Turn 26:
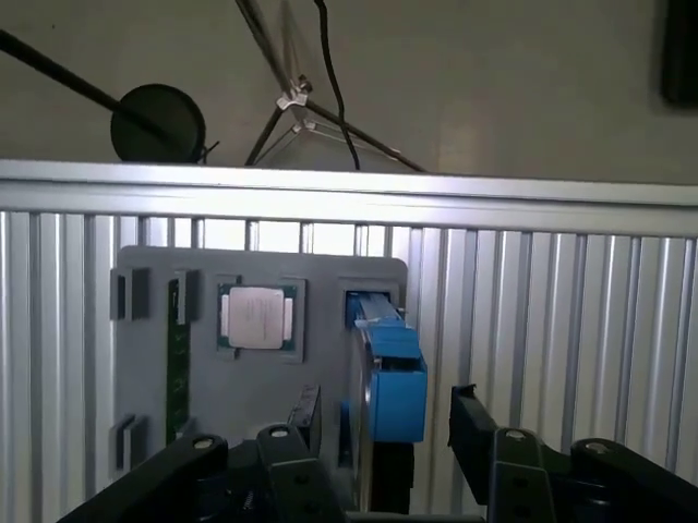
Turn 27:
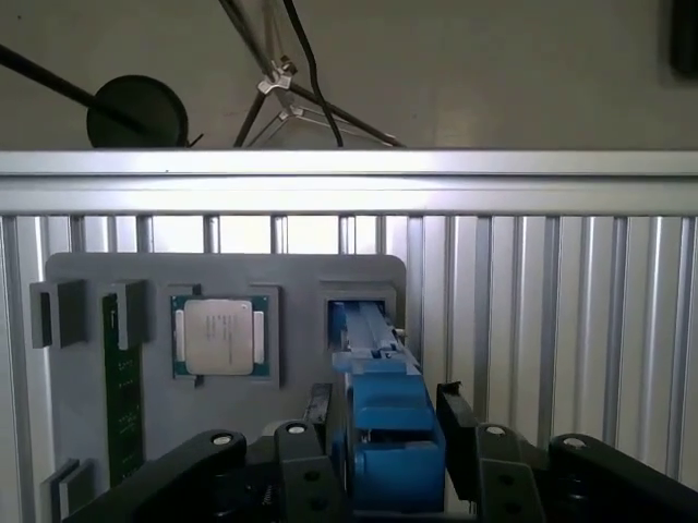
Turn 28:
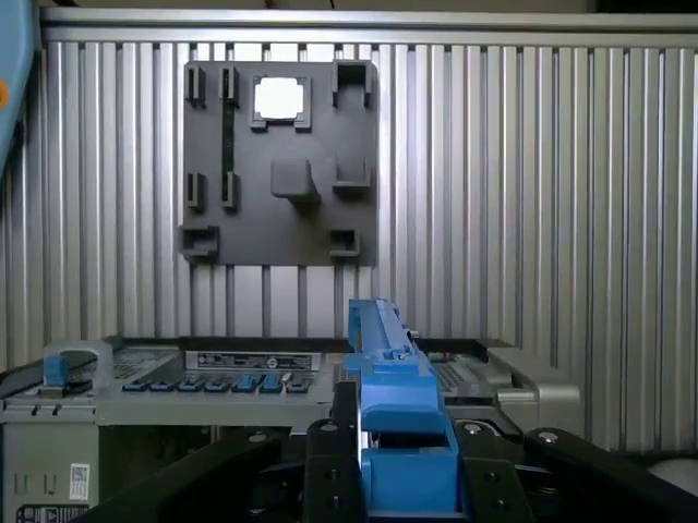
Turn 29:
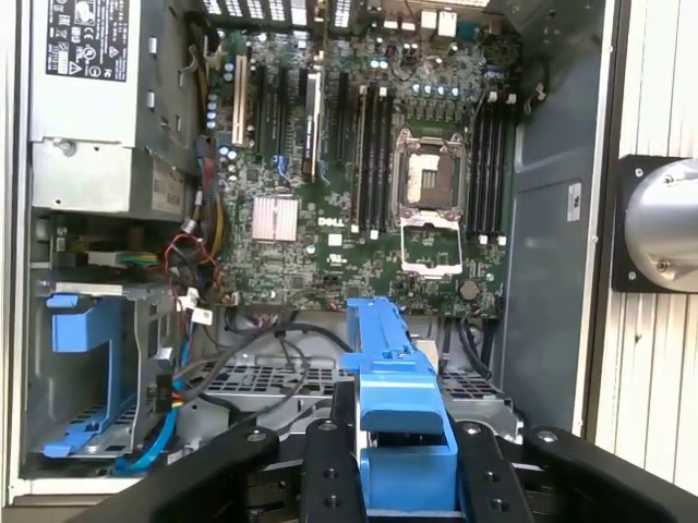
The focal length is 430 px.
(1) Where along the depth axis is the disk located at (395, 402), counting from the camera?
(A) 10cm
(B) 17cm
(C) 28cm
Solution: A
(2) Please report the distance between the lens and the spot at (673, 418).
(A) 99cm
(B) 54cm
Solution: B
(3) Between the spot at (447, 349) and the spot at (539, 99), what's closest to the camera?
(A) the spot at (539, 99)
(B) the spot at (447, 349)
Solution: A
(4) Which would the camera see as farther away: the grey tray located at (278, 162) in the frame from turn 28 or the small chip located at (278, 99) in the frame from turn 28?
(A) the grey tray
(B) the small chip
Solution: B
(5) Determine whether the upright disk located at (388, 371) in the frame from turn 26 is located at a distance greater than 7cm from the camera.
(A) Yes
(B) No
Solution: A
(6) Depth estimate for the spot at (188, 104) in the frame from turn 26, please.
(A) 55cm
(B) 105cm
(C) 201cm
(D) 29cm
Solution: B
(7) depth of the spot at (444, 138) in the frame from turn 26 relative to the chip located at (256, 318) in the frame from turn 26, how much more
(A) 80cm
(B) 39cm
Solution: A
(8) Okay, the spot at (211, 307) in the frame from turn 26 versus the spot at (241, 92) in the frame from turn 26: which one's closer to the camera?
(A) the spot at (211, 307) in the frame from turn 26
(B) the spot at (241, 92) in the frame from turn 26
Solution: A
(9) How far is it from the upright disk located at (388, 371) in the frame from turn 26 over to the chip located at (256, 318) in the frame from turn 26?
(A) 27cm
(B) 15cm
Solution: B
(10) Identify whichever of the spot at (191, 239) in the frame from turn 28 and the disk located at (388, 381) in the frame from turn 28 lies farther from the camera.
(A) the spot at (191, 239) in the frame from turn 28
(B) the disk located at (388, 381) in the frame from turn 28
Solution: A
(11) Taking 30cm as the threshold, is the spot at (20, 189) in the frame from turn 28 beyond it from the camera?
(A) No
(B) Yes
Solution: B
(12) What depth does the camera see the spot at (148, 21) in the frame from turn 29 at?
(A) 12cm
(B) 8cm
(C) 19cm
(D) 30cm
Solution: D
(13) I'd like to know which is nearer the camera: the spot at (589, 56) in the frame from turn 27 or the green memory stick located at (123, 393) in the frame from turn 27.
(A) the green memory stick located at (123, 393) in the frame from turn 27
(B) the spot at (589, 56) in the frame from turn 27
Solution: A
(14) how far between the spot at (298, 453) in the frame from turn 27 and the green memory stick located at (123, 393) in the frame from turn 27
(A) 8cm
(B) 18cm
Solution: B
